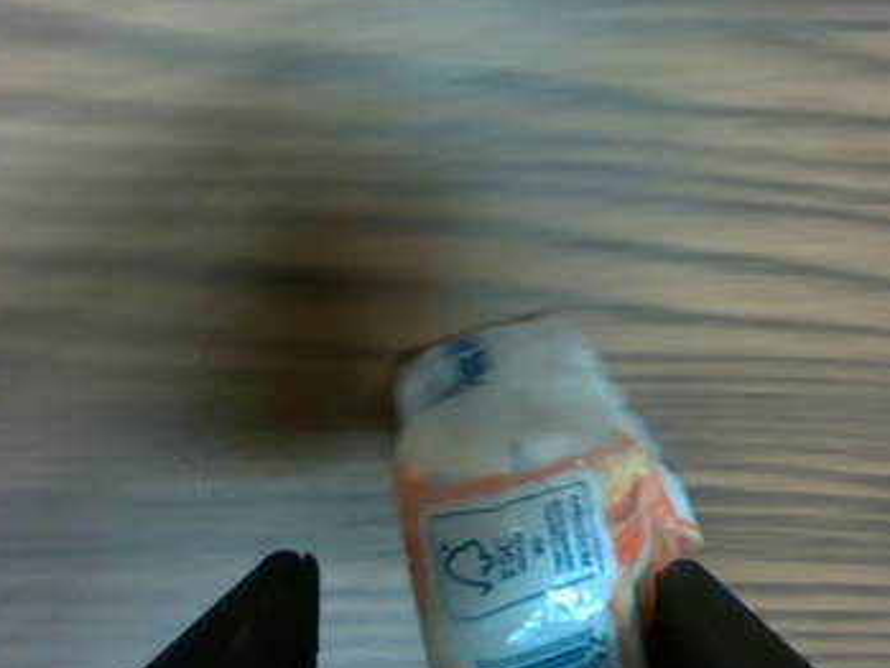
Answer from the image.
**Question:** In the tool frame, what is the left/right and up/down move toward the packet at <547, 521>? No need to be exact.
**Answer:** 5 mm to the right / 19 mm up

